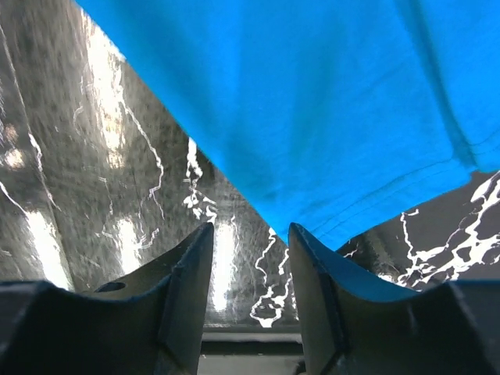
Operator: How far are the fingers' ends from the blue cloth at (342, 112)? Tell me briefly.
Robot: Approximately 73 mm.
